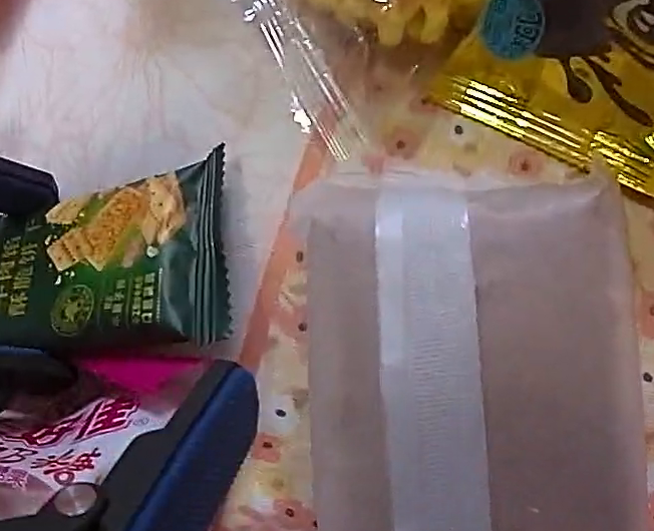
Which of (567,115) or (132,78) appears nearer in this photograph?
(567,115)

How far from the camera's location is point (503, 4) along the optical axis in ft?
0.40

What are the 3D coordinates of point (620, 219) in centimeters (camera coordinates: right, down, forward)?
(5.9, -0.9, 11.5)

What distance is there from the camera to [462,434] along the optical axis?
4.22 inches

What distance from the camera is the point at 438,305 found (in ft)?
0.37

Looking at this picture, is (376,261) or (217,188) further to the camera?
(217,188)

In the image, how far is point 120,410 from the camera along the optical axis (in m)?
0.13

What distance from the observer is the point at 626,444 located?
0.10m

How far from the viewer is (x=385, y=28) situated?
0.13 m

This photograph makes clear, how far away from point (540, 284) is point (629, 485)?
0.141 ft

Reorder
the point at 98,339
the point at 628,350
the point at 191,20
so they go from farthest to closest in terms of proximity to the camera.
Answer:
the point at 191,20 > the point at 98,339 > the point at 628,350

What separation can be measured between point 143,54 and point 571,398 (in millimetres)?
147

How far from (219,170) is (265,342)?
0.139 feet

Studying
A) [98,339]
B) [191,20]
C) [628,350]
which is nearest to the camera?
[628,350]

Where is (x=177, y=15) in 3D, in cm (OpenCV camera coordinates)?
(-4.8, -7.2, 17.0)

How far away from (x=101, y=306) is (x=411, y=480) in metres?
0.07

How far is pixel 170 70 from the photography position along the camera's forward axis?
168 mm

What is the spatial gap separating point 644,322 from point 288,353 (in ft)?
0.27

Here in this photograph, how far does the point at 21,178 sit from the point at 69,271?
0.093 feet

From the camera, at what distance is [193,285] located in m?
0.13

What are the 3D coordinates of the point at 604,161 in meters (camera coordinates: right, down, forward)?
(0.062, -0.023, 0.127)

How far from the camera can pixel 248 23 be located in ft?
0.54
